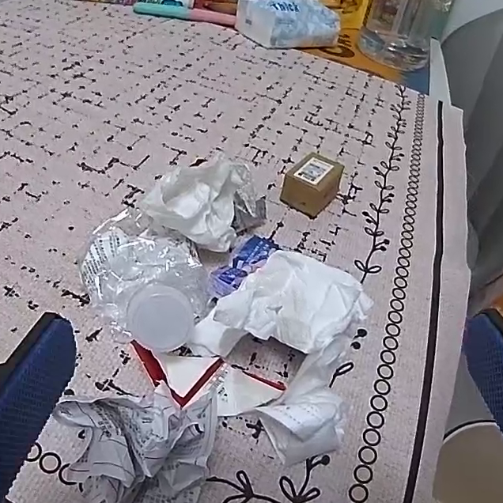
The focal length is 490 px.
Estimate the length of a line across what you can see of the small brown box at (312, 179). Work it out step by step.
Real size ≈ 4.9 cm
Edges: (297, 210), (324, 157)
Size in the image = √((324 - 297)² + (210 - 157)²) = 59 px
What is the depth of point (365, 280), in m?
0.332
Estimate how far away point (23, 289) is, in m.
0.258
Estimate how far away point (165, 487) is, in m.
0.161
